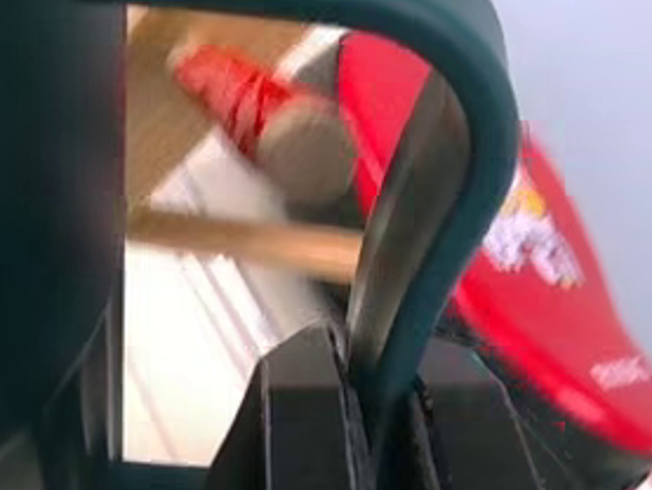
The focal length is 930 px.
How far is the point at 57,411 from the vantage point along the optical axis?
0.079 m

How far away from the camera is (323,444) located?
0.069 meters

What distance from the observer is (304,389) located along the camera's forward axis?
0.245 ft

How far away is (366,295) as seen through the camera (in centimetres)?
8.3

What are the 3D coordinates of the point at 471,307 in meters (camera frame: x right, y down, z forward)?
(0.054, 0.024, 0.353)

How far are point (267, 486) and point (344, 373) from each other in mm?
18

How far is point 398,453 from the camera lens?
0.250 feet

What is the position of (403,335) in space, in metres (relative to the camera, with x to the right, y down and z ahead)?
(0.006, 0.007, 0.074)

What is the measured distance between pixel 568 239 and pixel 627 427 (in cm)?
10.3

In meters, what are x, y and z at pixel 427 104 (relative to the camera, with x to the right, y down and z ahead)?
(0.008, -0.011, 0.074)

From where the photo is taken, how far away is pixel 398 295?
0.073 metres

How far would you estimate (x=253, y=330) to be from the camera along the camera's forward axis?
1.323 ft

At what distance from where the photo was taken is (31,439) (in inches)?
3.04

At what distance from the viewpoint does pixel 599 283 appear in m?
0.436
